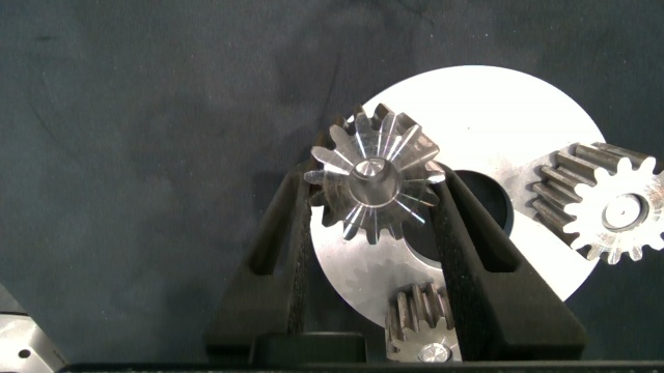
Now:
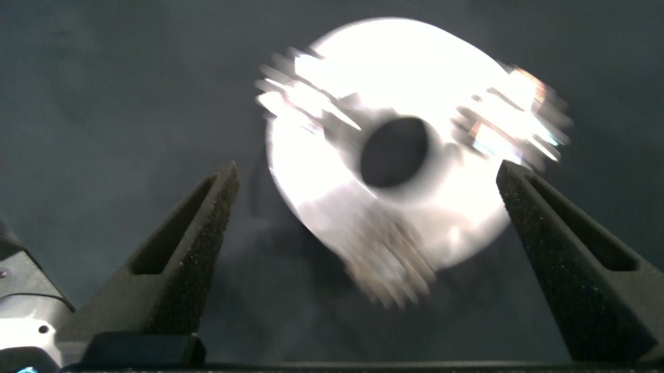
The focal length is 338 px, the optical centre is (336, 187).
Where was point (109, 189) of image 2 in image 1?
[100, 224]
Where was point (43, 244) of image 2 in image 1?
[21, 278]
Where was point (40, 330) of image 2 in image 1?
[21, 354]
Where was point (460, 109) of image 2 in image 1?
[532, 167]
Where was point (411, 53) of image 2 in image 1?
[481, 97]
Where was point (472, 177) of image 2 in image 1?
[535, 245]
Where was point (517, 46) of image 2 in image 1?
[611, 94]
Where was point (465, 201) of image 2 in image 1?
hidden
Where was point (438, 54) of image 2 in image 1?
[514, 101]
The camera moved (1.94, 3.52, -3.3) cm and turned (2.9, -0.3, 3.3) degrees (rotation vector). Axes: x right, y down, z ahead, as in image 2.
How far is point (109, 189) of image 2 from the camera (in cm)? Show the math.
In image 1: (100, 224)
Lens distortion: small
Without the rotation = (100, 224) rotated by (-2.9, 0.3, -3.3) degrees = (104, 255)
Disparity in y = 255 - 189 = 66 px
Pixels from centre = 255 - 187 = 68 px
Depth = (focal length * move down - pixels from centre * move ahead) / disparity = (338 * 3.52 - 68 * (-3.3)) / 66 = (1189.76 - (-224.4)) / 66 = 1414.16 / 66 = 21.4 cm
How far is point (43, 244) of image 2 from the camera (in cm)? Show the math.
In image 1: (21, 278)
Lens distortion: small
Without the rotation = (21, 278) rotated by (-2.9, 0.3, -3.3) degrees = (25, 314)
Disparity in y = 314 - 244 = 70 px
Pixels from centre = 314 - 187 = 127 px
Depth = (focal length * move down - pixels from centre * move ahead) / disparity = (338 * 3.52 - 127 * (-3.3)) / 70 = (1189.76 - (-419.1)) / 70 = 1608.86 / 70 = 23.0 cm
